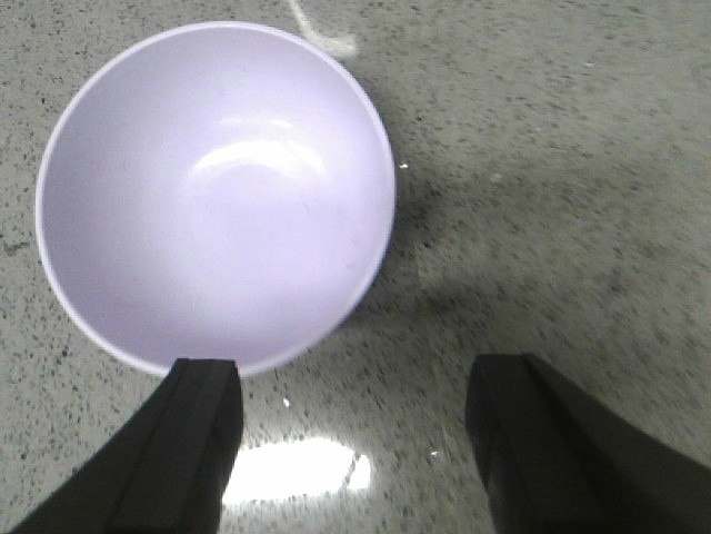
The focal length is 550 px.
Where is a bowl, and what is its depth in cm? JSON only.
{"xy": [216, 186], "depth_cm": 25.1}
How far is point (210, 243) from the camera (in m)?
0.247
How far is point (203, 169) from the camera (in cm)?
25.0
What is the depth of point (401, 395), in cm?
24.3
